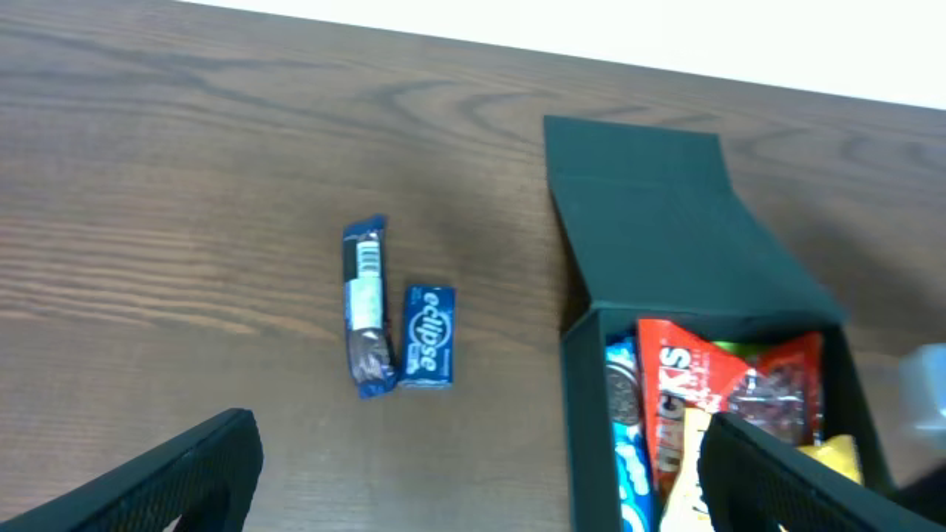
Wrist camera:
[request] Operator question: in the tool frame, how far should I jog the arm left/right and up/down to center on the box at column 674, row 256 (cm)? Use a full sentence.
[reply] It's 16.2 centimeters right and 9.2 centimeters down in the gripper's frame.
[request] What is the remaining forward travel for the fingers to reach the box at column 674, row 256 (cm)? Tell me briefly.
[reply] 28.4 centimeters.
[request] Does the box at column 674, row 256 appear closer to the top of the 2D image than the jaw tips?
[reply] Yes.
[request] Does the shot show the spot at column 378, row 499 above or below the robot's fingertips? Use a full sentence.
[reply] The spot at column 378, row 499 appears below the robot's fingertips in the shot.
